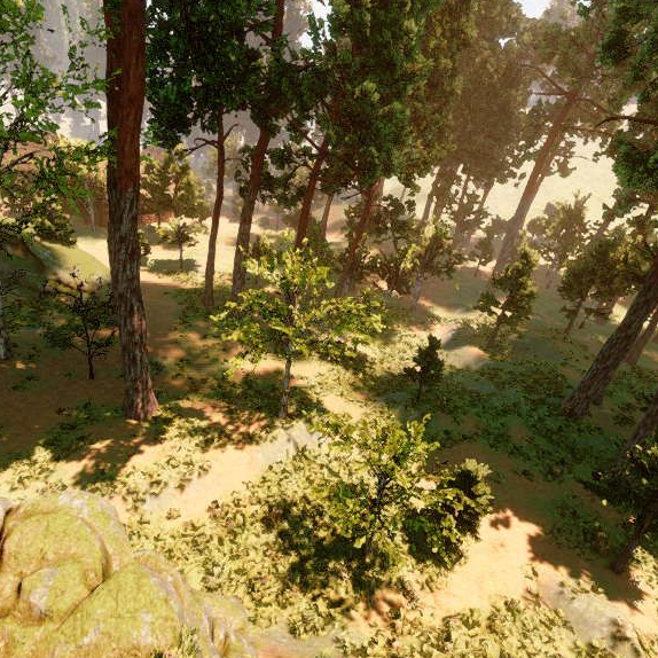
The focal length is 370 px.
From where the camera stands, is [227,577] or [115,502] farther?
[115,502]

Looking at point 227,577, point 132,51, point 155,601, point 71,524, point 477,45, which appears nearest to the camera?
point 155,601

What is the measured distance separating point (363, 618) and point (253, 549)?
12.4 feet

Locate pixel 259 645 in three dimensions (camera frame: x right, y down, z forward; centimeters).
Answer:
(-157, 720, 825)

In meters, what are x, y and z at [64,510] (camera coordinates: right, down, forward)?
(-4.04, 2.79, 5.63)

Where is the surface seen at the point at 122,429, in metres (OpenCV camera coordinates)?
(-8.48, 4.13, 15.12)

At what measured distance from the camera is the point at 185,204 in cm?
4068

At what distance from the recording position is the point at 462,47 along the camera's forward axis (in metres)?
30.6

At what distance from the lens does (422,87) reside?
24603mm

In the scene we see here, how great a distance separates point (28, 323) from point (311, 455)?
18.5 metres

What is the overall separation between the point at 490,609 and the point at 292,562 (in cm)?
589

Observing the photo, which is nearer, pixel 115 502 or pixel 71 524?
pixel 71 524

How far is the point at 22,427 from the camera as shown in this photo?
1443 centimetres

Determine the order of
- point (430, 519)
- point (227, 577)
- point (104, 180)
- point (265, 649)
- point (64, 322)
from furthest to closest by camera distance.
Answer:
point (104, 180), point (64, 322), point (430, 519), point (227, 577), point (265, 649)

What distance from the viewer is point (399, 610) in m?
10.3

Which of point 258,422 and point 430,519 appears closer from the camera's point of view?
point 430,519

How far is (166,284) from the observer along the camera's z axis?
3196 cm

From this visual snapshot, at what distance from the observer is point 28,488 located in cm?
1212

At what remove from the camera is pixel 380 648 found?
28.1 feet

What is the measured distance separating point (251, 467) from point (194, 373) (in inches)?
276

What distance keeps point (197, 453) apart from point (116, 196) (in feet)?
48.7

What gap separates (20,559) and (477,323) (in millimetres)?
35199

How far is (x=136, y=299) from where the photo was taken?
14.0 metres
